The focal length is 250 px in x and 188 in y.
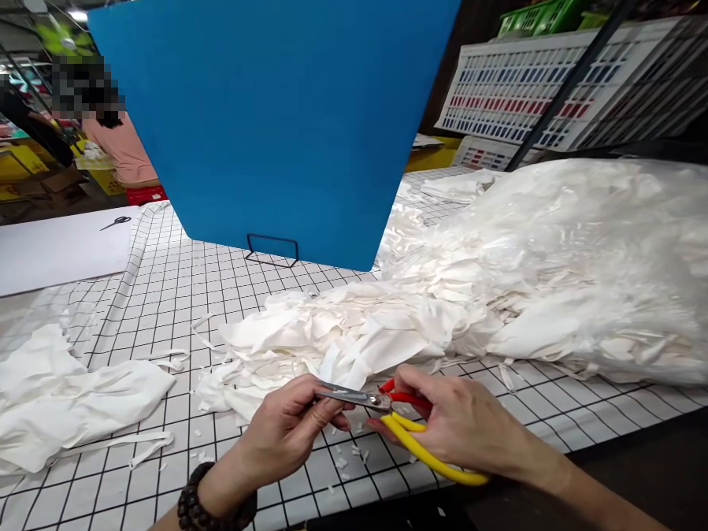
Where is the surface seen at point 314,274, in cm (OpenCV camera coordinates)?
(-10.5, 3.1, 64.6)

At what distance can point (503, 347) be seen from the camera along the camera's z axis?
1.652ft

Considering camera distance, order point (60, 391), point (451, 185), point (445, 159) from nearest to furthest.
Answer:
point (60, 391) → point (451, 185) → point (445, 159)

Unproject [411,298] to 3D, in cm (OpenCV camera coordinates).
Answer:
(10.5, 8.8, 52.4)

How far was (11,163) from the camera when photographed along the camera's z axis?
5.653 feet

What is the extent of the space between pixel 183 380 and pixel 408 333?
0.407 meters

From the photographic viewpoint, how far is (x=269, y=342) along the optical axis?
15.21 inches

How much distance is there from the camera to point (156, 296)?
0.504m

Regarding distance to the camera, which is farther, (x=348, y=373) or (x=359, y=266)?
(x=359, y=266)

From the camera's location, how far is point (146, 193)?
160.7cm

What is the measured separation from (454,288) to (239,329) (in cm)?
47.8

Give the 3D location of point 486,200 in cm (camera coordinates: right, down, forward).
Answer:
(33.3, -22.7, 78.4)

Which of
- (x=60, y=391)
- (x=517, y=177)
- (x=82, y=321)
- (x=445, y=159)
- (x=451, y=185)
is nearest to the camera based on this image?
(x=60, y=391)

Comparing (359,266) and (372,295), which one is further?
(359,266)

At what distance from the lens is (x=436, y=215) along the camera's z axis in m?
0.993

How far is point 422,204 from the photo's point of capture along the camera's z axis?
3.471 ft

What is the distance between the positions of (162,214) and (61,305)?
0.543 m

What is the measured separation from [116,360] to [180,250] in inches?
17.37

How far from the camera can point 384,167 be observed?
458 millimetres

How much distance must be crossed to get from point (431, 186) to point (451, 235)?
0.513 meters

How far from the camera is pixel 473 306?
0.561m

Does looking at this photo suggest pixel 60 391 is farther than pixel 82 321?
No

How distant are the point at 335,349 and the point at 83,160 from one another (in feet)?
8.689
